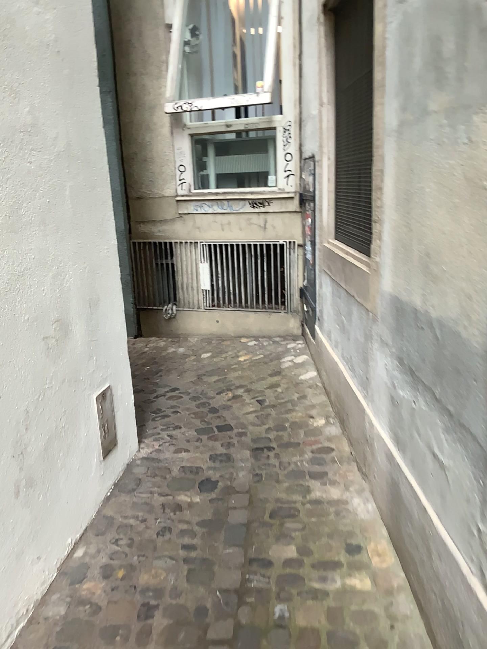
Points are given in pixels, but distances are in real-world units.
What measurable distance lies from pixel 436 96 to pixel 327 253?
1776mm

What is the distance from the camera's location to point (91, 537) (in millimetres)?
2158

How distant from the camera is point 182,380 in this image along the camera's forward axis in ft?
12.5

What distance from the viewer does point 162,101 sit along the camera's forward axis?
429 cm

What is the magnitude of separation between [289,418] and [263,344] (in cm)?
131

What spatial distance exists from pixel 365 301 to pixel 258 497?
3.22ft

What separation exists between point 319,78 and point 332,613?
9.36 ft

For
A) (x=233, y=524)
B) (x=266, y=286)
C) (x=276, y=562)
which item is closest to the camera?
(x=276, y=562)

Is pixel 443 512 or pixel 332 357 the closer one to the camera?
pixel 443 512

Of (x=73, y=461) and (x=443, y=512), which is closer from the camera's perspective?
(x=443, y=512)

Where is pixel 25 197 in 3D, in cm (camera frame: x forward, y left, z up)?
(179, 72, 40)

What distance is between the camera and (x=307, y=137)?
12.9ft

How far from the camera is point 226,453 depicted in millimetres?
2768

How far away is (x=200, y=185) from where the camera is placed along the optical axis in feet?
15.6

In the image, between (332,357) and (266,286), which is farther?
(266,286)

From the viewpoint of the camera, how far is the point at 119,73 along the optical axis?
450cm

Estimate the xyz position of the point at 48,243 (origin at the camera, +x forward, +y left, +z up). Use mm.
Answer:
(1930, 695, 265)

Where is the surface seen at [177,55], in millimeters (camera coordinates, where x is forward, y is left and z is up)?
(4219, 507, 2046)

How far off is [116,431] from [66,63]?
1.60 m

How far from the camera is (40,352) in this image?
1884 millimetres

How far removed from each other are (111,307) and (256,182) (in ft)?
8.47

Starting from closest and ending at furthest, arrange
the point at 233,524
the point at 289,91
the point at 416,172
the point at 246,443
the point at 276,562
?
the point at 416,172 < the point at 276,562 < the point at 233,524 < the point at 246,443 < the point at 289,91

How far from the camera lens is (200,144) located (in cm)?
468
